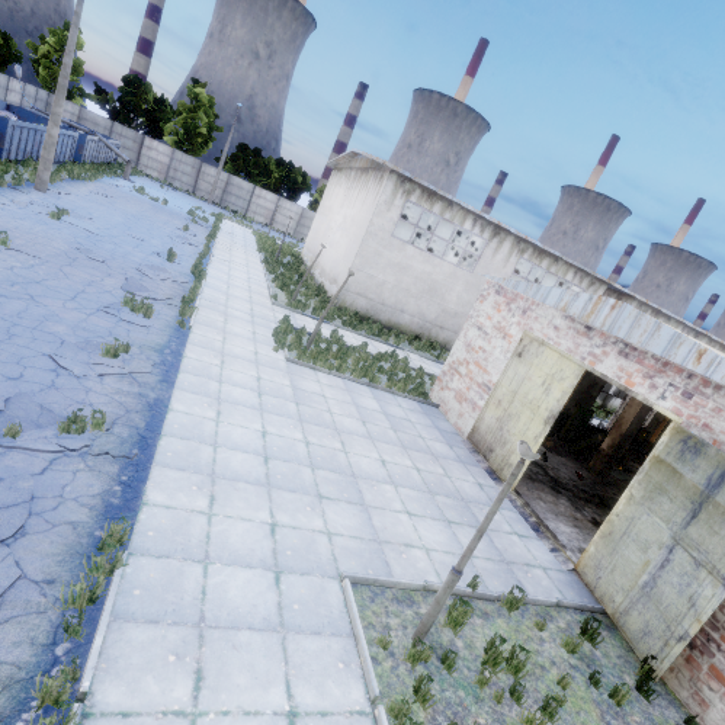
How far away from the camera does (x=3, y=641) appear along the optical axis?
14.9 ft

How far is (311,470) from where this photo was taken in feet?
31.7

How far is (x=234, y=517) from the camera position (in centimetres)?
741

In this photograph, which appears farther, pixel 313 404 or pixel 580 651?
pixel 313 404

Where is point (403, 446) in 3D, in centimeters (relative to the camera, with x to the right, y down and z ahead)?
(115, 232, 1267)

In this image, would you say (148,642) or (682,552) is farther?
(682,552)

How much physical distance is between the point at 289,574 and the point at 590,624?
236 inches

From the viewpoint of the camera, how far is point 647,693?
7233mm

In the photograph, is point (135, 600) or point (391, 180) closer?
point (135, 600)

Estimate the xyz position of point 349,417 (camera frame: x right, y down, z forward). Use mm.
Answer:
(-331, 1559, 13020)

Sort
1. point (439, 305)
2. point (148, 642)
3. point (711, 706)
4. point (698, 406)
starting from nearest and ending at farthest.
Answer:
point (148, 642)
point (711, 706)
point (698, 406)
point (439, 305)

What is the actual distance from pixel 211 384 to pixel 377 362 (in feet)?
26.2

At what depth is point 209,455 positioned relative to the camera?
871 cm

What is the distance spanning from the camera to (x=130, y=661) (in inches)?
189

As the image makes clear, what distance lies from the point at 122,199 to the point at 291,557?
30.7 meters

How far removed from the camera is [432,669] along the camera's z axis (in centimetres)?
619

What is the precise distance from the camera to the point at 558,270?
2866 centimetres

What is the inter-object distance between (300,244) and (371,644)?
49.4 m

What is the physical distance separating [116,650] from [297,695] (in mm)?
1984

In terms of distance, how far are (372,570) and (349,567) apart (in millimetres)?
426

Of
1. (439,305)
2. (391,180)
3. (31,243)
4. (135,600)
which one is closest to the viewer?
(135,600)

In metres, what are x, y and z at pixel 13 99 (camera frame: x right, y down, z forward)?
(-28.67, -21.67, 40.08)

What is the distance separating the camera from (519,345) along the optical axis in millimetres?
14144
